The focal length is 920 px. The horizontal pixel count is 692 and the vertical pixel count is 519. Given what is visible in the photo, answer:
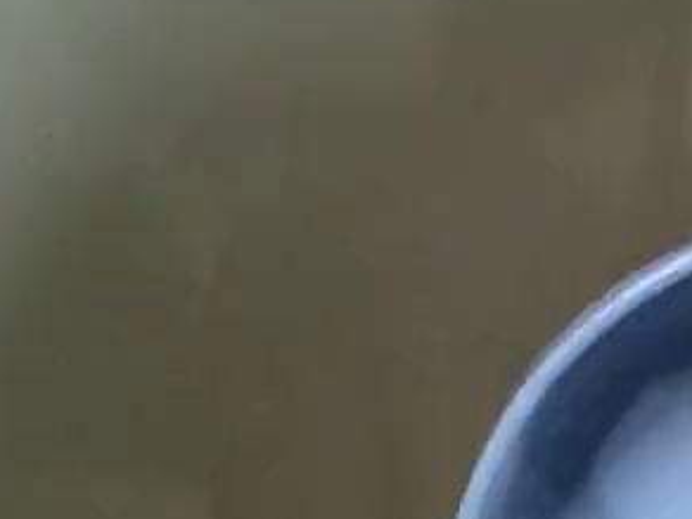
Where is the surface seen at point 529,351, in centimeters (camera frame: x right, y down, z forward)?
(3.8, 1.9, 18.6)

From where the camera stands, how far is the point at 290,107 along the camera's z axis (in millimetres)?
177

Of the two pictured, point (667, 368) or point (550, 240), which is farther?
point (550, 240)

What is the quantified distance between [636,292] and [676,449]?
0.05 m

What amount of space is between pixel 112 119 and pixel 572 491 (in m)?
0.11

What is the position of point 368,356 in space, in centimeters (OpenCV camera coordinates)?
(0.5, 2.0, 18.6)

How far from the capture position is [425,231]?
0.593 feet

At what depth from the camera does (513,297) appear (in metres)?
0.18

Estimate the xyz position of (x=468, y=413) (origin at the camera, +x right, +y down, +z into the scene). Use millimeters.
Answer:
(25, 32, 189)

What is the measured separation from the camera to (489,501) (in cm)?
14.6

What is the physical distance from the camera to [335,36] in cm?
17.4

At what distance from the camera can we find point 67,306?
18.5 centimetres

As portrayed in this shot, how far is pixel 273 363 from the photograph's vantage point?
0.613ft

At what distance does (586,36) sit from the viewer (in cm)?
17.3

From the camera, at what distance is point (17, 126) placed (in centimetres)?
17.8

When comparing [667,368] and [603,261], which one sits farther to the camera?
[603,261]

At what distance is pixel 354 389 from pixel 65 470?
0.191 feet

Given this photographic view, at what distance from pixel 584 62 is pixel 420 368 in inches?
2.71

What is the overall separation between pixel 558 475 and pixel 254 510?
7.0cm
